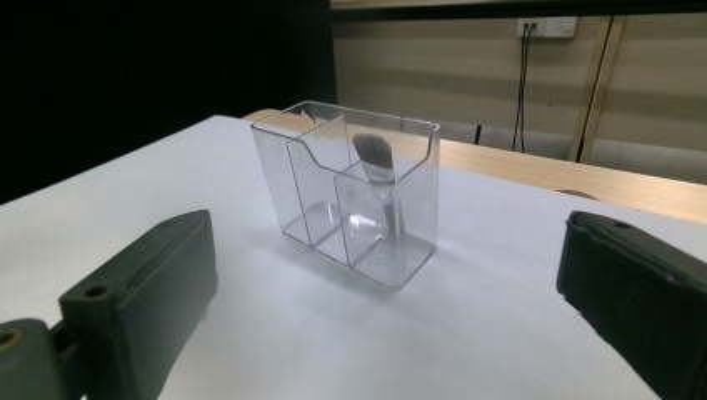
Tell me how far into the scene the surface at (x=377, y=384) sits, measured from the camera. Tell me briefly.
The surface at (x=377, y=384) is at a depth of 195 millimetres.
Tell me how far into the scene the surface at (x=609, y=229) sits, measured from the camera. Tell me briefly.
The surface at (x=609, y=229) is at a depth of 72 millimetres.
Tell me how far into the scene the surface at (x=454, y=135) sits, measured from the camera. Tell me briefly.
The surface at (x=454, y=135) is at a depth of 1983 millimetres.
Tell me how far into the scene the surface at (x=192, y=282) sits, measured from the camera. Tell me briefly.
The surface at (x=192, y=282) is at a depth of 74 millimetres.
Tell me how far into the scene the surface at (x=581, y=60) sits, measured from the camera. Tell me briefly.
The surface at (x=581, y=60) is at a depth of 1182 millimetres.
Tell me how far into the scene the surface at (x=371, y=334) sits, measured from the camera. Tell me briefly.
The surface at (x=371, y=334) is at a depth of 222 millimetres.
